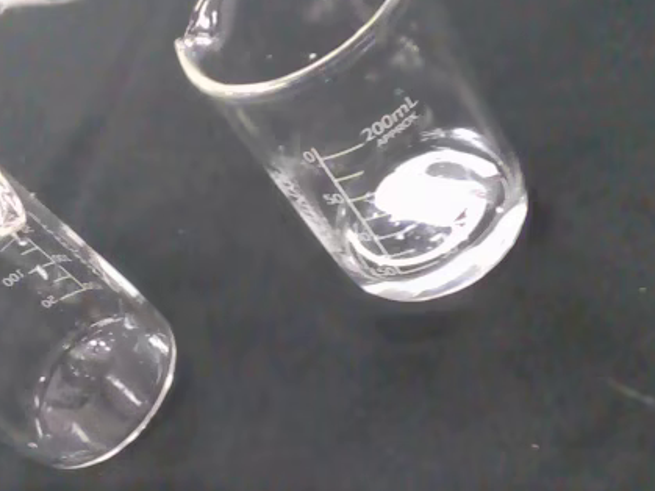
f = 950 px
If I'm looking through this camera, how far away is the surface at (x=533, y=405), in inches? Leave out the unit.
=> 9.8
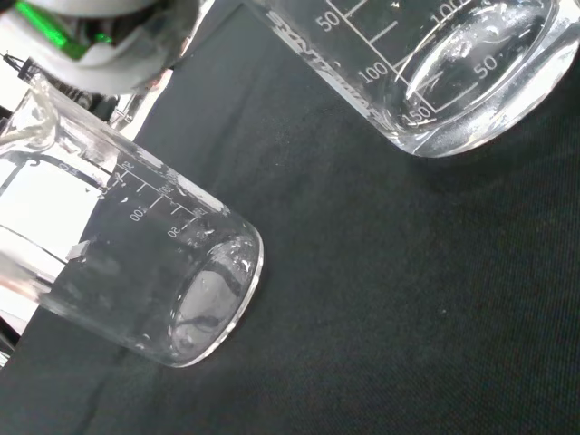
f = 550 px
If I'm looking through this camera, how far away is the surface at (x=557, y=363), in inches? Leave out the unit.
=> 4.0
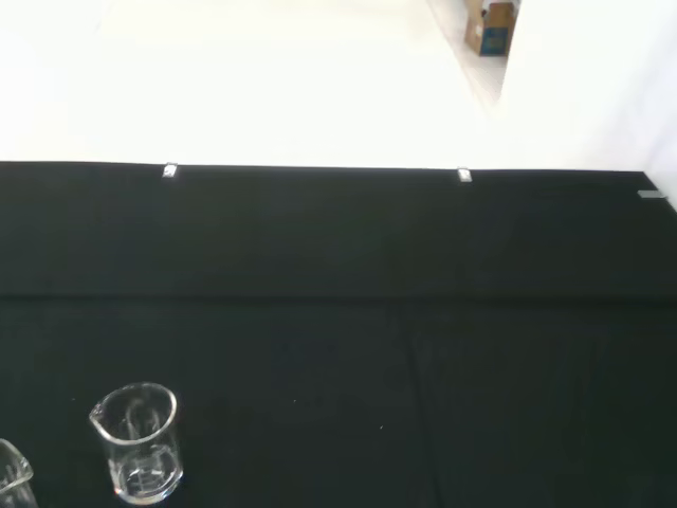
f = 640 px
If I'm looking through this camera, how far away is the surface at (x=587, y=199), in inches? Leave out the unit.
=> 43.2
